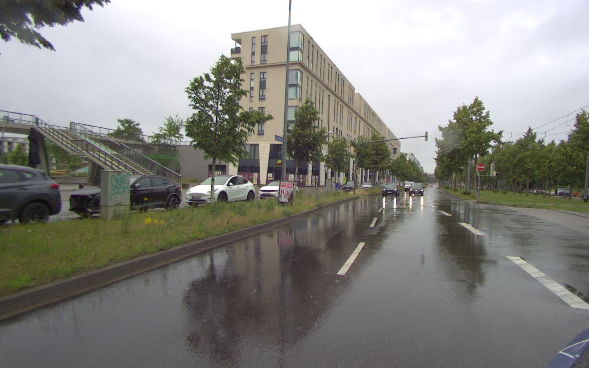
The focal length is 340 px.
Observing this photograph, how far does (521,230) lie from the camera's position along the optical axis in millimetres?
10596

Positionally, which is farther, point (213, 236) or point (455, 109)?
point (455, 109)

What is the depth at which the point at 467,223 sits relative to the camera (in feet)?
39.2

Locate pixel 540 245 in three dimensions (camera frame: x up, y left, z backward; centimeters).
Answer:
(-142, -589, -803)

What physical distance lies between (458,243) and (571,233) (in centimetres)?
477

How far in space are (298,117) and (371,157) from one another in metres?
27.0

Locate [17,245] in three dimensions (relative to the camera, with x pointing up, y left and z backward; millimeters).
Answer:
(-1018, 4784, -5903)

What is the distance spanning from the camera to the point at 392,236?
8.99 m

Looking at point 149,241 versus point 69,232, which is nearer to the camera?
point 149,241

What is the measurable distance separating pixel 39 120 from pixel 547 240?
167 feet

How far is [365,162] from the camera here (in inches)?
1553

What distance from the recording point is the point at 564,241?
872 centimetres

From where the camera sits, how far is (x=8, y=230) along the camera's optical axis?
7.10 metres

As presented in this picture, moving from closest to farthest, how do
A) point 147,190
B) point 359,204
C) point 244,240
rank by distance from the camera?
point 244,240 < point 147,190 < point 359,204

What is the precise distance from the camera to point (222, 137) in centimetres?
1338

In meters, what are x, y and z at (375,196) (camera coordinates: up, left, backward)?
(-1.49, -9.96, -41.47)

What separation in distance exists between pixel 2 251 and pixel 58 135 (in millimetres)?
41774

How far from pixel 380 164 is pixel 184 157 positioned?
3547 centimetres

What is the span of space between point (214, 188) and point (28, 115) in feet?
124

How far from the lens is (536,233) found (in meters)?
9.91

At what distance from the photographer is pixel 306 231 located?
9.38 m

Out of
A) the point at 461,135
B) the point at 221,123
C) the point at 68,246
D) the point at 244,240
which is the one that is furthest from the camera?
the point at 461,135

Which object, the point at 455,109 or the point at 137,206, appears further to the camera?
the point at 455,109
